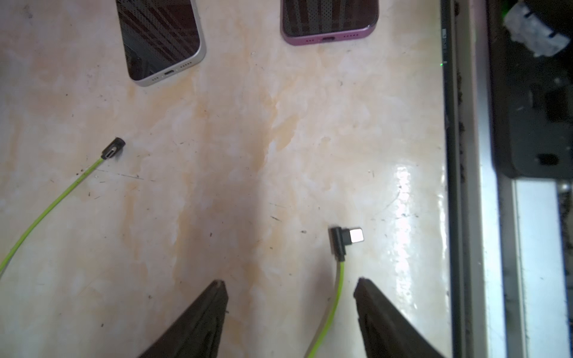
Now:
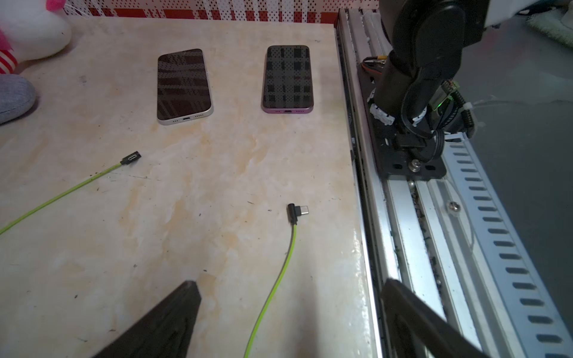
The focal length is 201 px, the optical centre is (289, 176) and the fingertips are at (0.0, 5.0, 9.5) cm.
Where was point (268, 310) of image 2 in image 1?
out of view
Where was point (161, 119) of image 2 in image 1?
[135, 78]
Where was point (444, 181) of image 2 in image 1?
out of view
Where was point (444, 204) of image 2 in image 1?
out of view
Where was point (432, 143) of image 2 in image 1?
out of view
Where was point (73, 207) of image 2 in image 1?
[71, 218]
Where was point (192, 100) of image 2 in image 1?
[170, 33]
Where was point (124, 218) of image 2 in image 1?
[125, 235]
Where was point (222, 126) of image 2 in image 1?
[222, 81]
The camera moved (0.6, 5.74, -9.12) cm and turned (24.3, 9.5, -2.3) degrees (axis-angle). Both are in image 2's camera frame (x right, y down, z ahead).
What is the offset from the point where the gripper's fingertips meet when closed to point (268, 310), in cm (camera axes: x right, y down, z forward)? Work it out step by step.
Match in image 1: out of view, so can't triangulate
Estimated depth ≈ 15.9 cm
Right of the camera ≈ -1.7 cm
Down from the camera ≈ 9.9 cm
From the fingertips = (right, down, depth) - fingertips = (-1.7, 9.9, 15.9) - (0.0, 5.0, 9.5) = (-1.7, 4.9, 6.4) cm
Between the fingers? no
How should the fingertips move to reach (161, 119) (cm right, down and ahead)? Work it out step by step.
Match in image 1: (135, 78)
Lens distortion: small
With the camera's turn undone = (135, 78) rotated by (-24.3, -9.5, 2.3) degrees = (101, 157)
Parallax in x = 101 - 161 = -60 px
Pixels from centre = 101 - 289 = -188 px
Depth = (focal length * move right - pixels from centre * move ahead) / parallax = (201 * 0.6 - (-188) * (-9.12)) / (-60) = (120.6 - 1714.56) / (-60) = -1593.96 / (-60) = 26.6 cm
Right of the camera ≈ -17.0 cm
Down from the camera ≈ -7.1 cm
From the fingertips = (right, down, depth) - fingertips = (-17.0, -7.1, 26.6) - (0.0, 5.0, 9.5) = (-17.0, -12.1, 17.1) cm
Between the fingers? no
